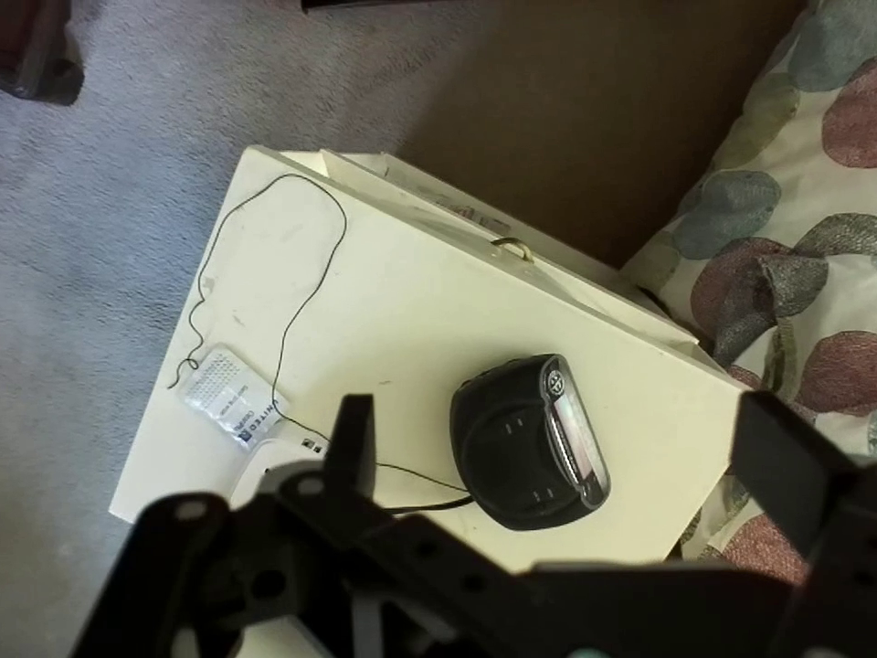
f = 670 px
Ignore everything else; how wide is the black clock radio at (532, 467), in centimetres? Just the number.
10.9

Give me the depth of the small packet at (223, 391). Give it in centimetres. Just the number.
56.2

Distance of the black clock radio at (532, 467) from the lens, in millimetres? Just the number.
503

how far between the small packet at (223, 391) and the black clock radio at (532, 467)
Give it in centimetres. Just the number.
26.2

